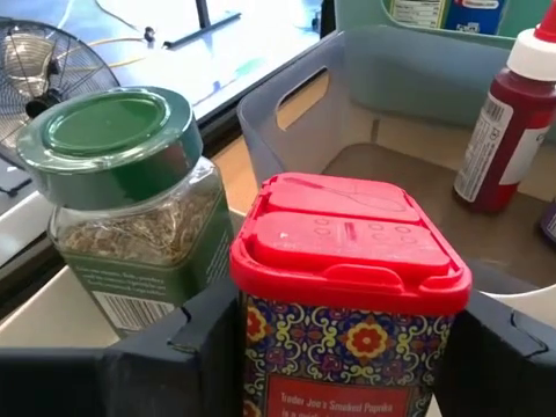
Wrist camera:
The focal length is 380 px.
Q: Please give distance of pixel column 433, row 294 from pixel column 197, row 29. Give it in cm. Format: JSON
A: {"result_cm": 305.0}
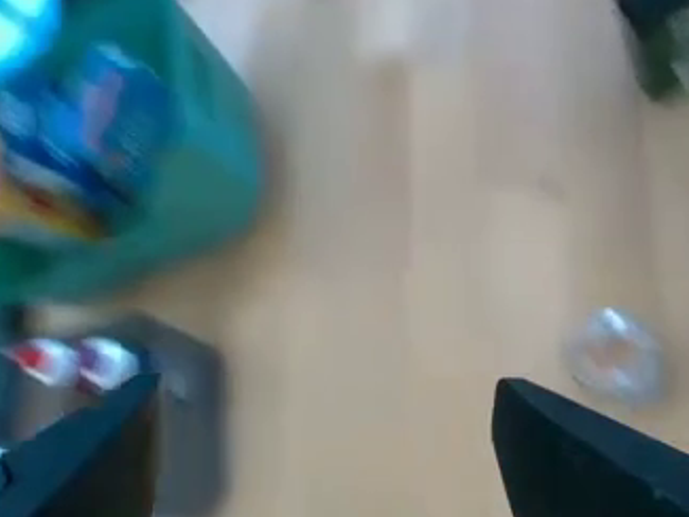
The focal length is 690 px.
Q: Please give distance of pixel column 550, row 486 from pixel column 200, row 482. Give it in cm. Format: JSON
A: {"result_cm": 39.1}
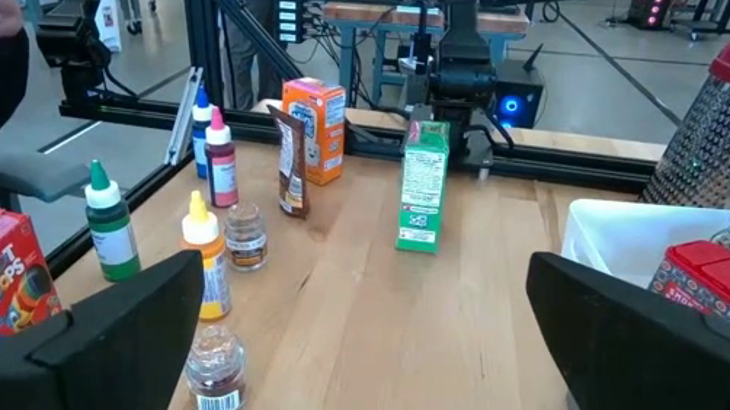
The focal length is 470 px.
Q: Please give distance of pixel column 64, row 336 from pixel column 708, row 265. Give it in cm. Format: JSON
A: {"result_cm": 43.1}
